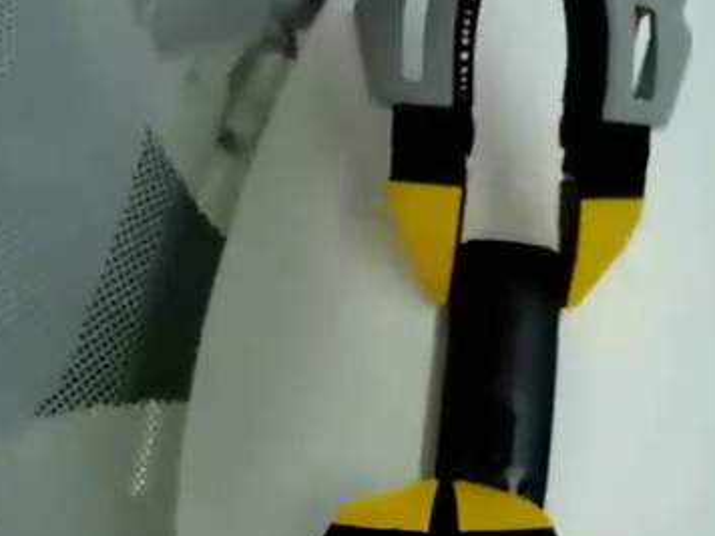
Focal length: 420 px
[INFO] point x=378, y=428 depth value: 14 cm
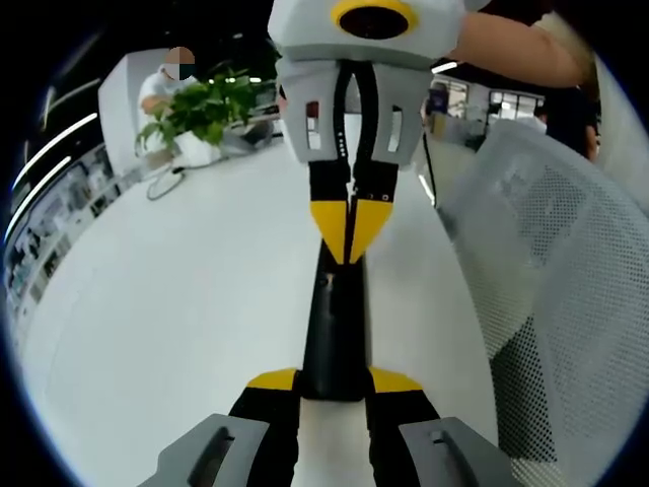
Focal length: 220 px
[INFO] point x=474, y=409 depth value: 9 cm
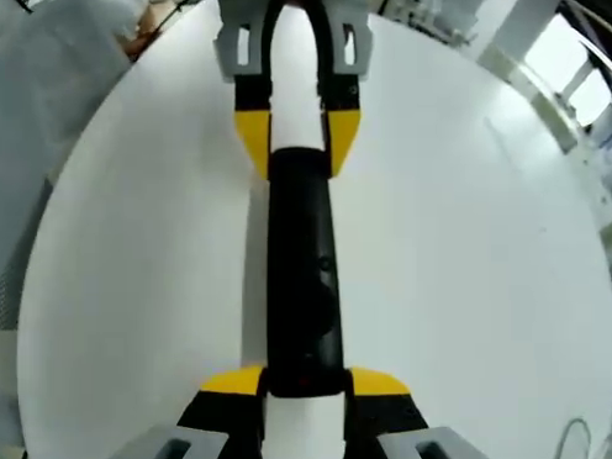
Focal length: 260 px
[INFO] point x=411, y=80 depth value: 35 cm
